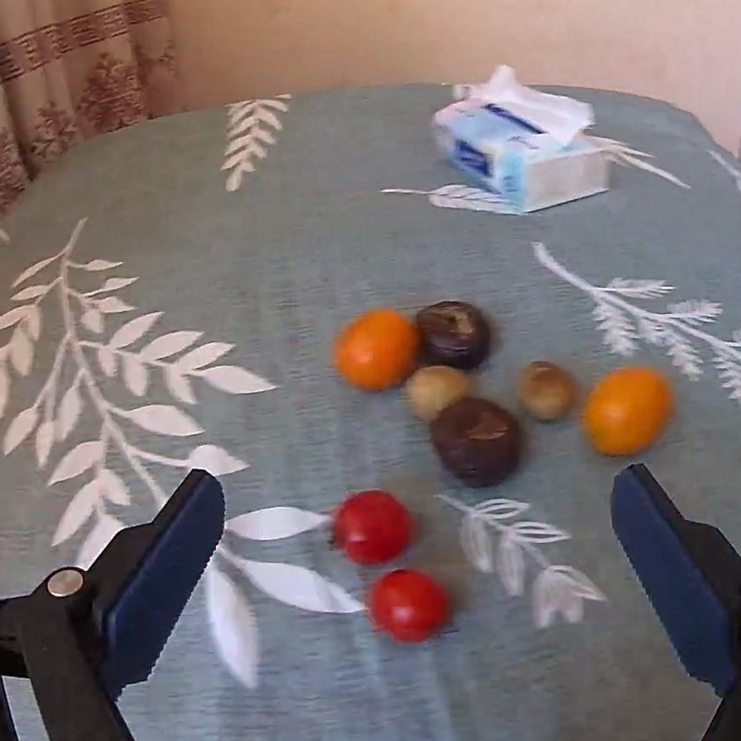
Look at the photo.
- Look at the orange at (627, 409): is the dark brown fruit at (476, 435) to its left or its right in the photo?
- left
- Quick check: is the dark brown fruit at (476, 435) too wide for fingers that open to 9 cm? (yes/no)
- no
